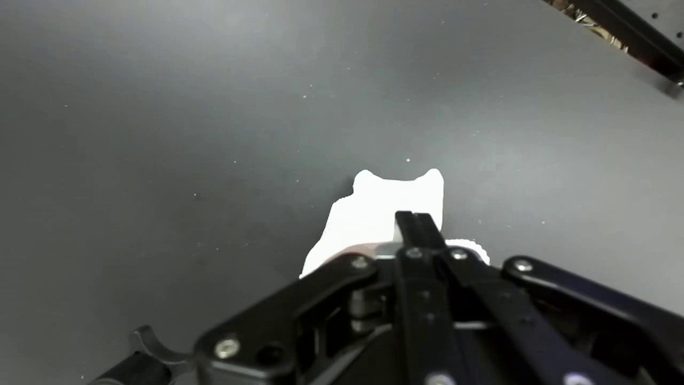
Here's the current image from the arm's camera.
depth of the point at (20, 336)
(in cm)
38.8 cm.
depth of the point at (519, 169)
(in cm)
38.3 cm.
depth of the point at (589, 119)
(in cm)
38.3 cm.
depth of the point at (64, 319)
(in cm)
38.8 cm.
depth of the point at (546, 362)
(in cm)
7.5 cm.
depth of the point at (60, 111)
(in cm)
39.3 cm.
